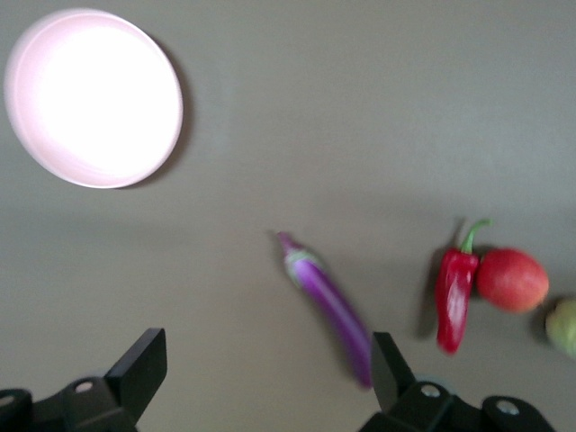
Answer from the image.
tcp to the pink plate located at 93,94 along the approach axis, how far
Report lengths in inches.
10.5 inches.
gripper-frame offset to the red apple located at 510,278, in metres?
Right: 0.270 metres / down: 0.029 metres / forward: 0.244 metres.
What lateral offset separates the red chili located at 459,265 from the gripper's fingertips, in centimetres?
Right: 22.2 centimetres.
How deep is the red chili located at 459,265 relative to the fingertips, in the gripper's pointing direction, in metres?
0.273 metres.
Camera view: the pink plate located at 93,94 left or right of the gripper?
Left.
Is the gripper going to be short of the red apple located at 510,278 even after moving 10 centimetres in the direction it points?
Yep.
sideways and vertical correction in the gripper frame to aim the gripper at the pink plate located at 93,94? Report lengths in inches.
Left: 8.9 inches / up: 7.5 inches.
